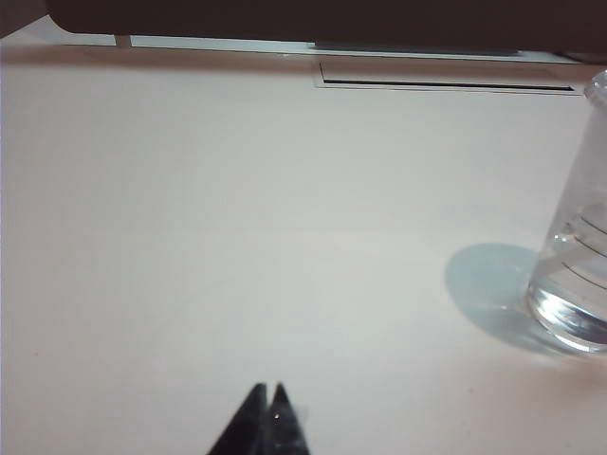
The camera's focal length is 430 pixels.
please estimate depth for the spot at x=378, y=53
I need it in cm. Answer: 75.6 cm.
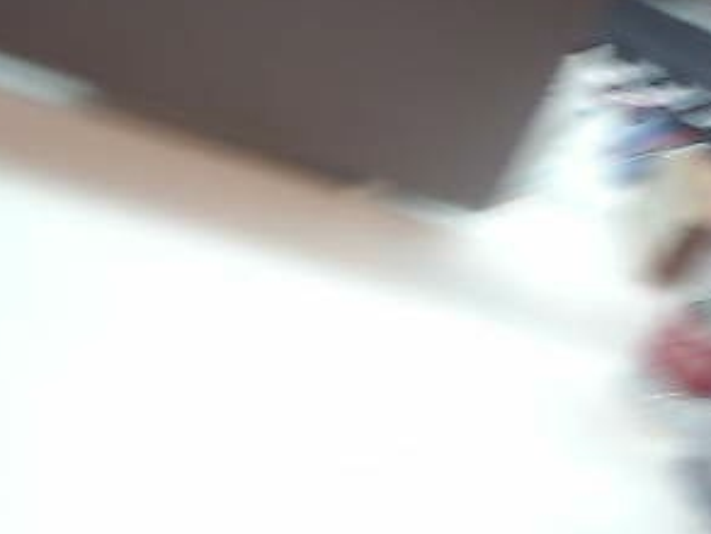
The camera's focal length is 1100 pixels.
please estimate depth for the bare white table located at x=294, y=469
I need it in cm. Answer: 63.6 cm.
